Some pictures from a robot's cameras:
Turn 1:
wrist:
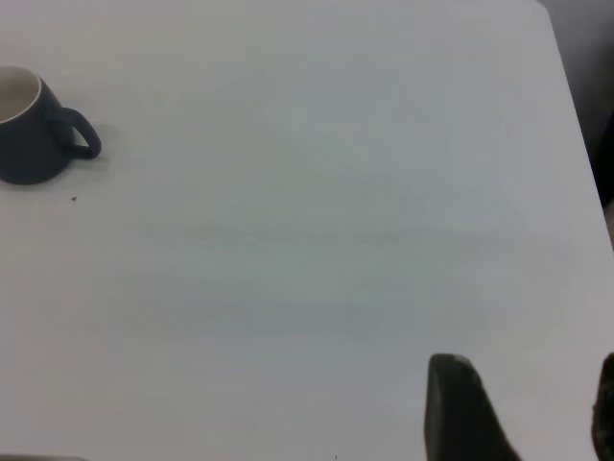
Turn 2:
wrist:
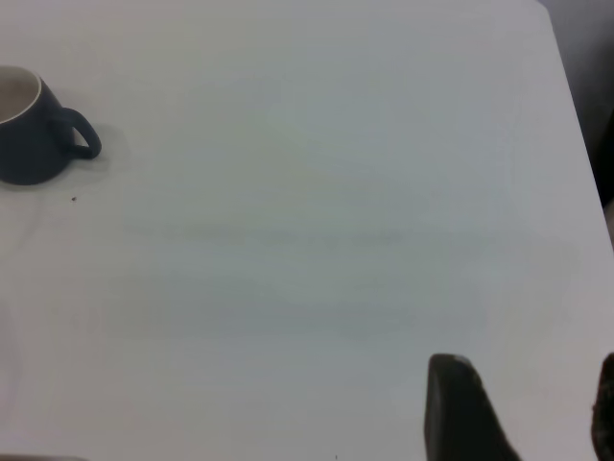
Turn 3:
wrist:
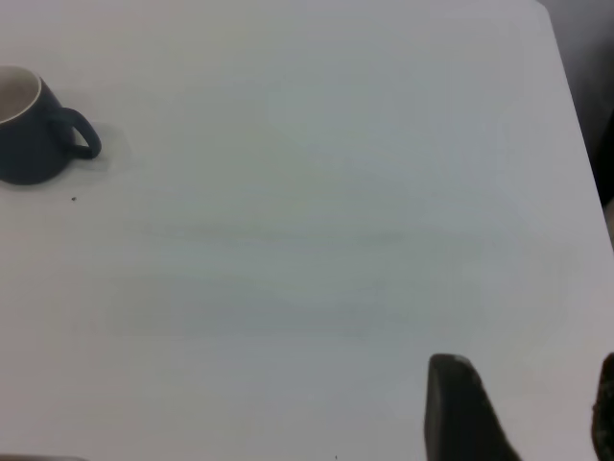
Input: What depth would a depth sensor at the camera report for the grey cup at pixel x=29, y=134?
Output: 53 centimetres
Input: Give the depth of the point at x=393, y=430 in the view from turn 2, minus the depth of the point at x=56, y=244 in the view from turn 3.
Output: -9 centimetres
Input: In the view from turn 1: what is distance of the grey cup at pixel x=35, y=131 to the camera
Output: 53 centimetres
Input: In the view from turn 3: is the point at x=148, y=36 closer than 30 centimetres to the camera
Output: no
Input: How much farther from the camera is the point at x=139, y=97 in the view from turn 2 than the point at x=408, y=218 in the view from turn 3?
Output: 9 centimetres
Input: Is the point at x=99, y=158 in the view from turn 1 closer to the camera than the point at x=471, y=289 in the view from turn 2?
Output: no
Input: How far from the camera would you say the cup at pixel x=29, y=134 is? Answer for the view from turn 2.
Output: 53 centimetres
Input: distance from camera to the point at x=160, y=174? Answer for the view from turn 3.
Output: 59 centimetres
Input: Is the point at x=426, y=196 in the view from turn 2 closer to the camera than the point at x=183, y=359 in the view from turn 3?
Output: no
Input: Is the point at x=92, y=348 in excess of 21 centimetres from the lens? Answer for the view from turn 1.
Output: yes
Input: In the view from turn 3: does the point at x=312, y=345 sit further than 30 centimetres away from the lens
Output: yes
